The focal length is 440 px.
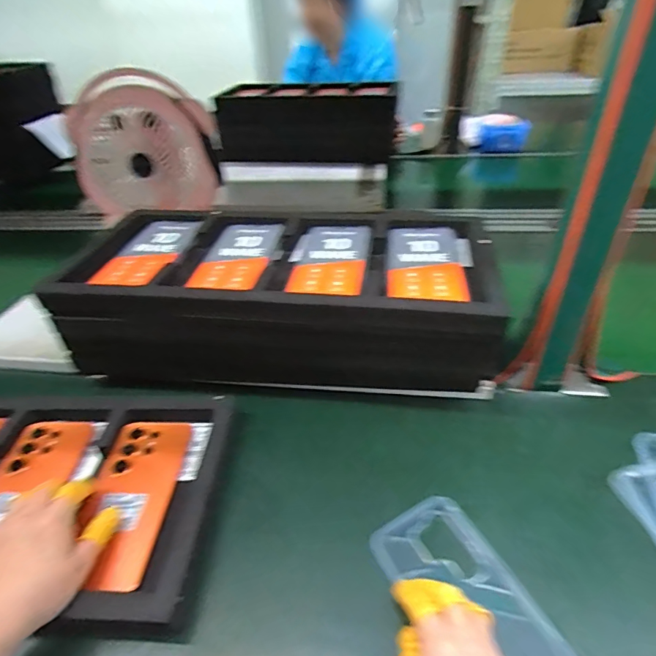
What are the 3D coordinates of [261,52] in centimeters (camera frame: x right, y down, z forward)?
(-33.1, -136.2, 219.7)

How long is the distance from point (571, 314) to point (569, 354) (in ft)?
0.170

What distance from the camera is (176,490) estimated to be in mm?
433

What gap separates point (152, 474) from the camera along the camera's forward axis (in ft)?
1.454

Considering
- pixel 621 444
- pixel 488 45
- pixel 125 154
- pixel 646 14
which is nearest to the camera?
pixel 646 14

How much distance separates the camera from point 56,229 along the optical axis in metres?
0.997

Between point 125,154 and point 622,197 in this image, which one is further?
point 125,154

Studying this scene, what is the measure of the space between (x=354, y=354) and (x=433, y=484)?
0.492 ft

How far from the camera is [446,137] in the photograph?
126.2 centimetres

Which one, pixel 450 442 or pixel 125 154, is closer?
pixel 450 442

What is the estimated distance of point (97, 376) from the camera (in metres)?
0.555

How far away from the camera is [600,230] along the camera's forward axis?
1.309 ft

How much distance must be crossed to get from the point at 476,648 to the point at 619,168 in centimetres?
37.3

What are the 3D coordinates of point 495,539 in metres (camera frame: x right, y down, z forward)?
(0.145, 0.184, 0.386)

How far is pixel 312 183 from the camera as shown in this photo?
112.8 cm

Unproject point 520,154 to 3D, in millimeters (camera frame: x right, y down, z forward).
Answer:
(554, -498, 1278)

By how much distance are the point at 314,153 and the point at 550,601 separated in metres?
1.164

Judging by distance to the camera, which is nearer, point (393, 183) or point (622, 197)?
point (622, 197)

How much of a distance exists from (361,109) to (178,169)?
60.0 centimetres

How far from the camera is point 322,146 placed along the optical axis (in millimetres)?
1245

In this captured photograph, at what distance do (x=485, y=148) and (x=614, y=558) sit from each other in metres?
1.207

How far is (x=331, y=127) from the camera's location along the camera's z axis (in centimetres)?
122.3

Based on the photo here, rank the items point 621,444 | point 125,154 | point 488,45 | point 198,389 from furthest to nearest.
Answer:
point 488,45
point 125,154
point 198,389
point 621,444
